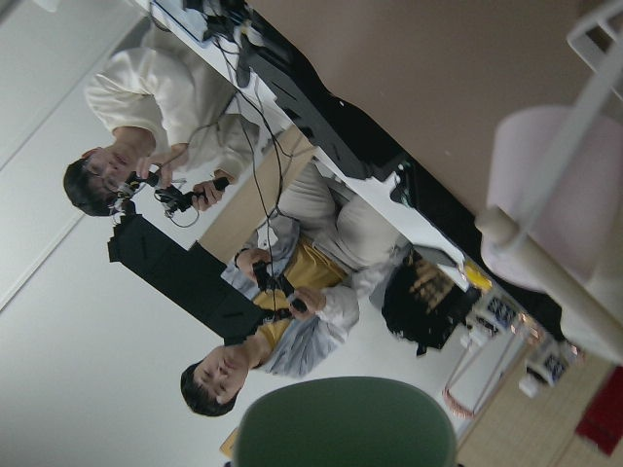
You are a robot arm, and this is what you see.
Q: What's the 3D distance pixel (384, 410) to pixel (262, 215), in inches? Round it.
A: 40 inches
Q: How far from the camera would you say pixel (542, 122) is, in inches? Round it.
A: 10 inches
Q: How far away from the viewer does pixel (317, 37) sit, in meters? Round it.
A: 0.52 meters
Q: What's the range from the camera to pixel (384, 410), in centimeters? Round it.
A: 18 centimeters
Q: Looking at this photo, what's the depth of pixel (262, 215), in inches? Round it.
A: 47 inches
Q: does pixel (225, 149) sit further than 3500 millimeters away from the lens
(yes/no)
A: no
